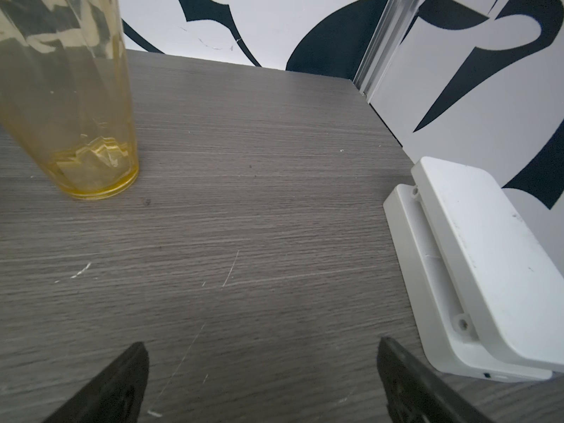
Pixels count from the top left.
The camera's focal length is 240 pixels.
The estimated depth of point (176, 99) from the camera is 277 mm.
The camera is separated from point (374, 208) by 241 mm.
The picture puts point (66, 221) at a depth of 158 mm.
